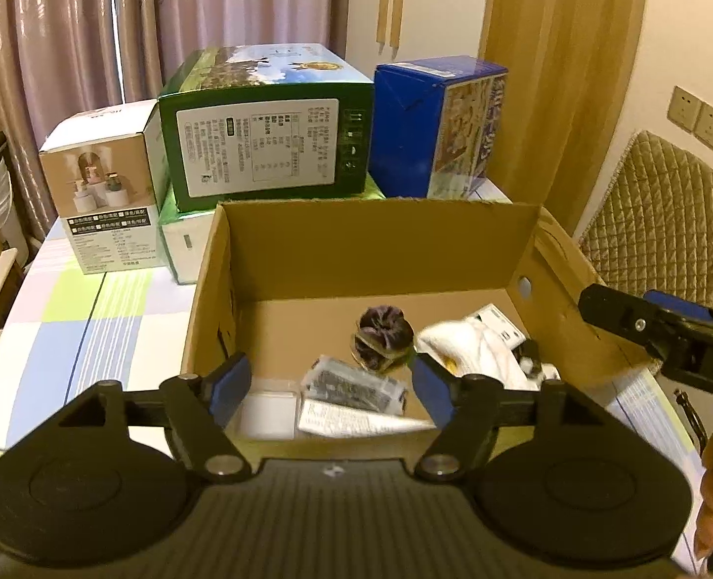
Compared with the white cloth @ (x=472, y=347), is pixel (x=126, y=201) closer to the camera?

nope

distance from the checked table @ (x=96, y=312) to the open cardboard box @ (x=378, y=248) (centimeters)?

About 33.4 cm.

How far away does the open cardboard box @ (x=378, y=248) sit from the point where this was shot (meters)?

I'd estimate 0.369 m.

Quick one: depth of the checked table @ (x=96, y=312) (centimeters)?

About 35.6 cm from the camera.

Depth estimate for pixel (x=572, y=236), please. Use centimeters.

Close to 98.1 cm.

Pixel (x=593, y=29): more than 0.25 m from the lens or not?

yep

